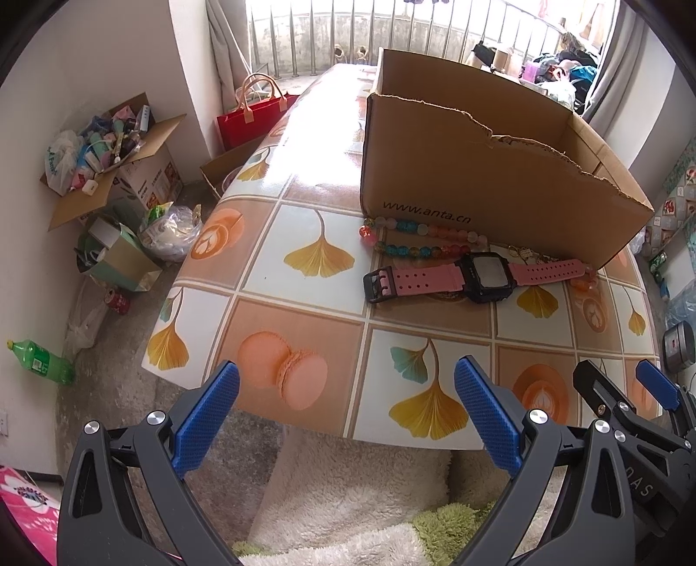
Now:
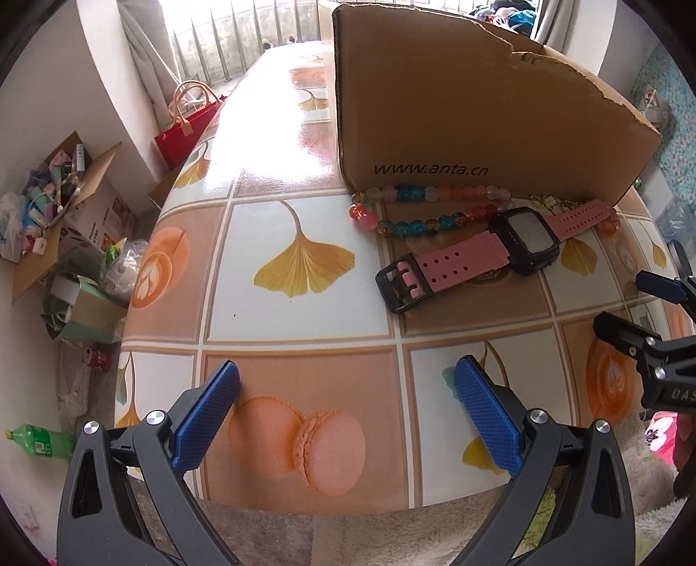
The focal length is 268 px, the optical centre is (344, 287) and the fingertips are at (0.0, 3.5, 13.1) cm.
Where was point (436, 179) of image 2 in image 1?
[428, 219]
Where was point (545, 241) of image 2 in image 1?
[500, 280]
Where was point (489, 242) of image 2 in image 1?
[451, 272]
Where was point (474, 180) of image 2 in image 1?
[459, 225]
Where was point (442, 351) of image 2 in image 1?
[395, 335]
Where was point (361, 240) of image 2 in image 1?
[362, 251]
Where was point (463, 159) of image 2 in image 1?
[450, 208]
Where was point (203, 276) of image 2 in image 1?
[249, 247]
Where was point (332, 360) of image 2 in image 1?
[321, 320]
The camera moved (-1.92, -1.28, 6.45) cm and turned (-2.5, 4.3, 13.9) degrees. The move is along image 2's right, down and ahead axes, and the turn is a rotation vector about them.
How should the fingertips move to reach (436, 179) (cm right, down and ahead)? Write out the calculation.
Same point in image 1: (428, 219)
Lens distortion: too large to triangulate
Depth: about 15.1 cm
Right of the camera: about 5.7 cm
Down from the camera: about -6.8 cm
Offset = (right, down, depth) - fingertips = (5.7, -6.8, 15.1) - (0.0, 3.5, 13.1) = (5.7, -10.3, 2.0) cm
Would closing now pinch that exact spot? no
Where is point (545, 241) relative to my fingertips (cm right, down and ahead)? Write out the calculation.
Same point in image 1: (500, 280)
Lens distortion: too large to triangulate
Depth: about 12.8 cm
Right of the camera: about 12.3 cm
Down from the camera: about -2.8 cm
Offset = (right, down, depth) - fingertips = (12.3, -2.8, 12.8) - (0.0, 3.5, 13.1) = (12.3, -6.3, -0.3) cm
Would closing now pinch that exact spot? no
